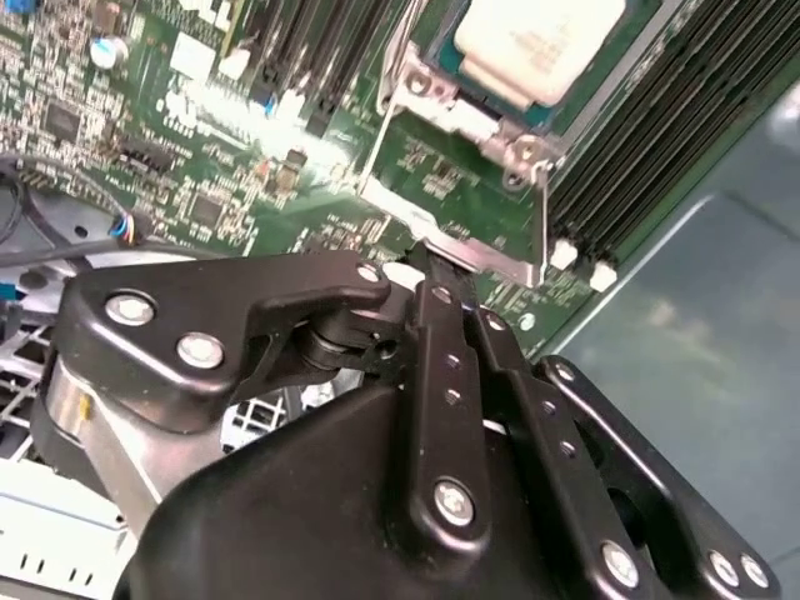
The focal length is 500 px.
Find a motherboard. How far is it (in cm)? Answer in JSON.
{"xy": [238, 121], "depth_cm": 18.1}
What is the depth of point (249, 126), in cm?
18.2
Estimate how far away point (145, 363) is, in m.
0.065
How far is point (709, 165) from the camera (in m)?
0.187
